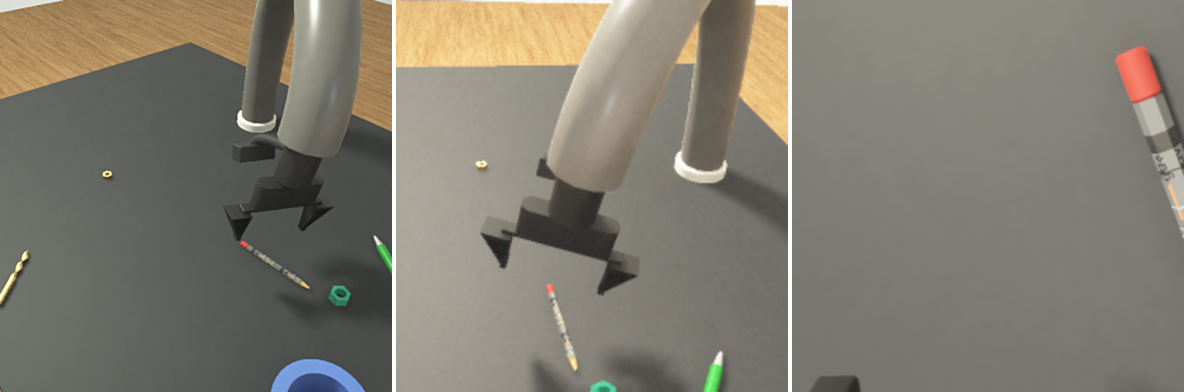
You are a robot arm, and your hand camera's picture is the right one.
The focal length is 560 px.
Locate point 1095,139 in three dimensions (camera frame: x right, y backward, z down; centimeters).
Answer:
(3.2, -16.3, -1.7)

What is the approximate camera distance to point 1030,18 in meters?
0.16

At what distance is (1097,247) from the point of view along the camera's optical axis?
0.17 meters

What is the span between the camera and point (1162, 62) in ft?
0.49

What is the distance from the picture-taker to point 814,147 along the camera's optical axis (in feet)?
0.63

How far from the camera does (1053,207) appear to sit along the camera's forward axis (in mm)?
174

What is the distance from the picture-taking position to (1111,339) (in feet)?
0.60

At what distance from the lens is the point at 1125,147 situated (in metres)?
0.16

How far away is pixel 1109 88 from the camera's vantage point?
0.517 ft

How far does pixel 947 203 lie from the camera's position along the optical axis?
0.604 feet
